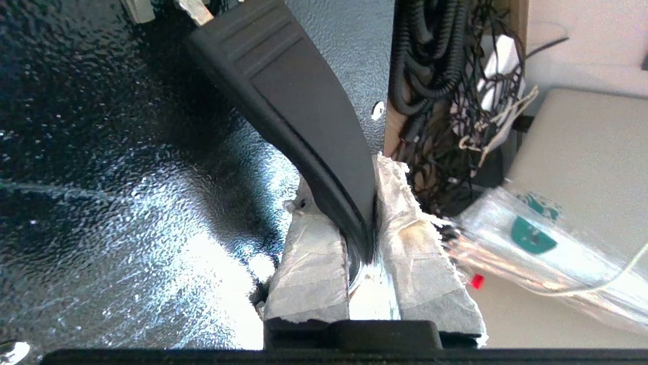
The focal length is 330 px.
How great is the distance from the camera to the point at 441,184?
828 mm

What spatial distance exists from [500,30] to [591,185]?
0.406 meters

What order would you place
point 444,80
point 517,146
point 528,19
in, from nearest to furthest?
point 444,80 < point 528,19 < point 517,146

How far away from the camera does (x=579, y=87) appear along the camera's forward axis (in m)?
0.816

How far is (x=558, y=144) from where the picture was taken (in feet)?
2.629

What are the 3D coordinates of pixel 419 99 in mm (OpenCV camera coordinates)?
(173, -156, 601)

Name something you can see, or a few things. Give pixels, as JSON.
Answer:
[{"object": "case", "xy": [127, 152]}]

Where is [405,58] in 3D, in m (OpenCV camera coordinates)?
(0.121, -0.192, 0.497)

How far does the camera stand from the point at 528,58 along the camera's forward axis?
82.4 cm

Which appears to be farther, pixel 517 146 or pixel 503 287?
pixel 517 146

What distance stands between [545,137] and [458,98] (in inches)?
12.33

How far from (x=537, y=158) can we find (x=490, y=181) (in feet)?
0.409

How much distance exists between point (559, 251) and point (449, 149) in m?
0.298

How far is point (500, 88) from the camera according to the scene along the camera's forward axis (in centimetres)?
72.3

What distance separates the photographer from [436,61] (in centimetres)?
55.9

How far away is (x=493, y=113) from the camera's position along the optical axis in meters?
0.733

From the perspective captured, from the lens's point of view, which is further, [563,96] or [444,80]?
[563,96]

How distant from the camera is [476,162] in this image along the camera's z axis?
0.840 m
